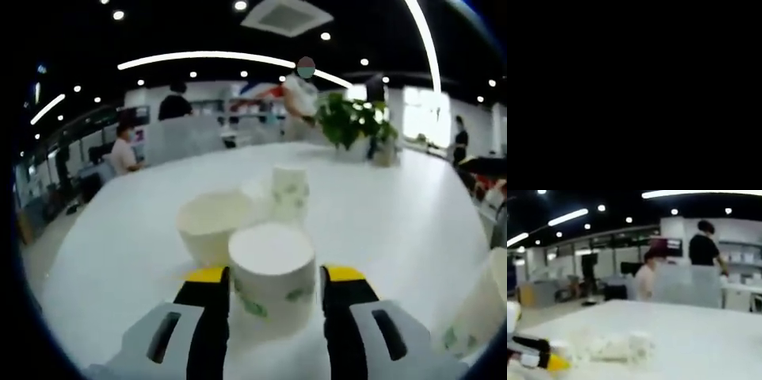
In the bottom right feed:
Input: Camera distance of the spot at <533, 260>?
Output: roughly 4.708 meters
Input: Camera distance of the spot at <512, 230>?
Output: roughly 4.454 meters
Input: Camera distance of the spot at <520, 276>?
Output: roughly 4.592 meters
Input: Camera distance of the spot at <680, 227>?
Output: roughly 5.147 meters
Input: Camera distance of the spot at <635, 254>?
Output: roughly 5.453 meters
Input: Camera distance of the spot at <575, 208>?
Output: roughly 4.537 meters
